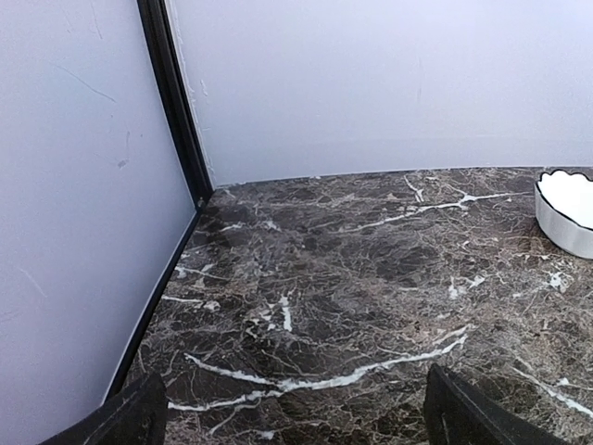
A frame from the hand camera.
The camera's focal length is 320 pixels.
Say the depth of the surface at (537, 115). about 38.5 centimeters
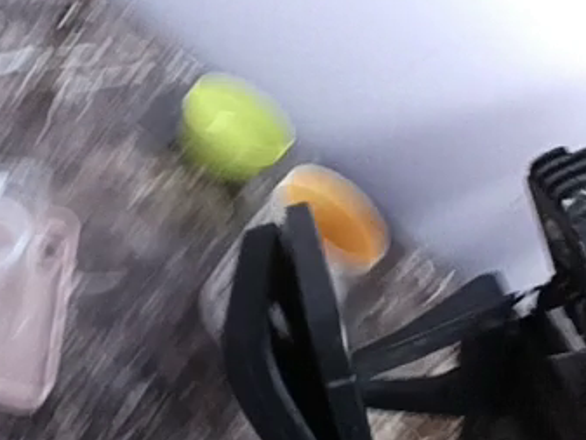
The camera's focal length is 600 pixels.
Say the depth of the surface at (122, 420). about 35.1 centimeters
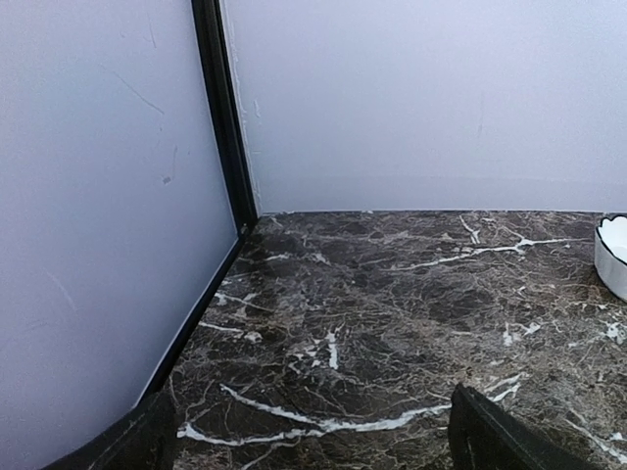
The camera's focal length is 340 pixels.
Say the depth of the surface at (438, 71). about 37.8 centimeters
